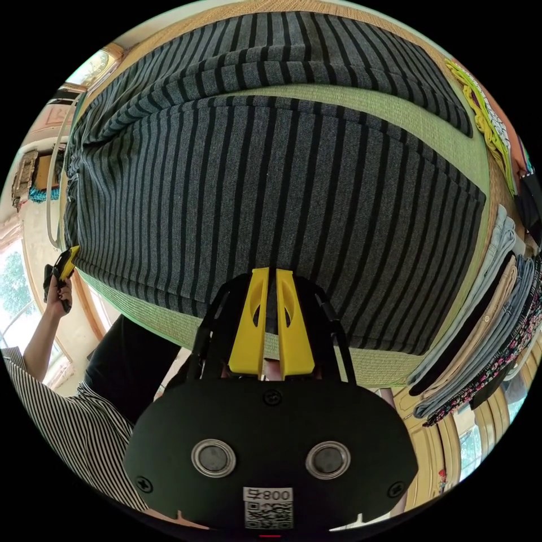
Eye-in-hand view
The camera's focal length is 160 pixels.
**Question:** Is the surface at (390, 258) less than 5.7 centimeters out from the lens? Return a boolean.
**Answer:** False

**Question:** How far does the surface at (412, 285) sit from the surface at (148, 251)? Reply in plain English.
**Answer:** A string stretched from the surface at (148, 251) to the surface at (412, 285) would measure 32.8 centimeters.

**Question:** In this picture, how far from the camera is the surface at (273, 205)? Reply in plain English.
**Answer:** The camera sees the surface at (273, 205) at a depth of 13.2 centimeters.

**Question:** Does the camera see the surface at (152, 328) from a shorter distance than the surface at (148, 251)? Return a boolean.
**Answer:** False

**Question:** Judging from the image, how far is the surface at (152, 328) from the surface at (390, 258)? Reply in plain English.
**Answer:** The distance of the surface at (152, 328) from the surface at (390, 258) is about 38.5 centimeters.

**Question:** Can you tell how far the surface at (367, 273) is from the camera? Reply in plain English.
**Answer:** The distance from the camera to the surface at (367, 273) is 13.9 centimeters.

